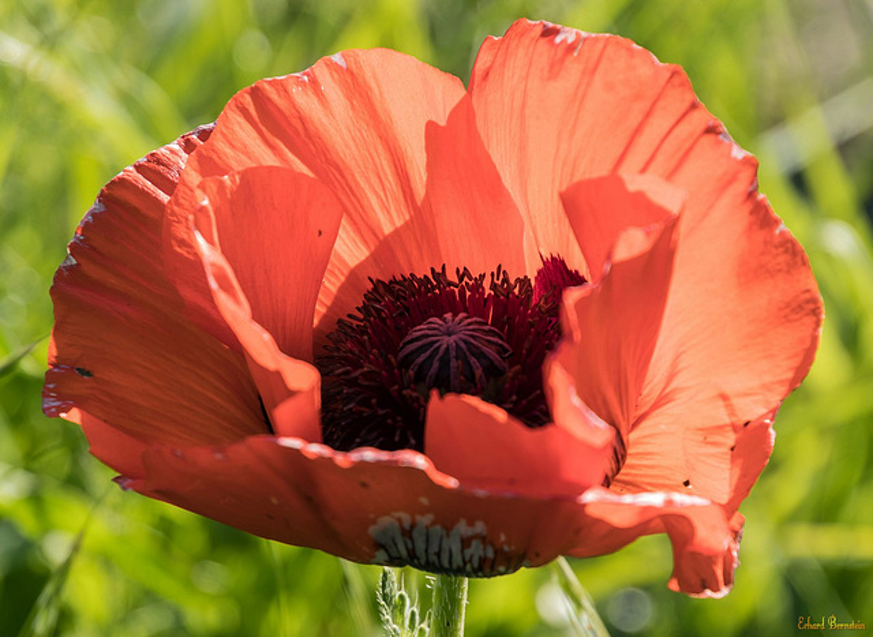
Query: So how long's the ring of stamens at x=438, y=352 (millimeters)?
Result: Approx. 47 mm.
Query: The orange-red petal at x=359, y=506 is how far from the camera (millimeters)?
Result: Approx. 224 mm.
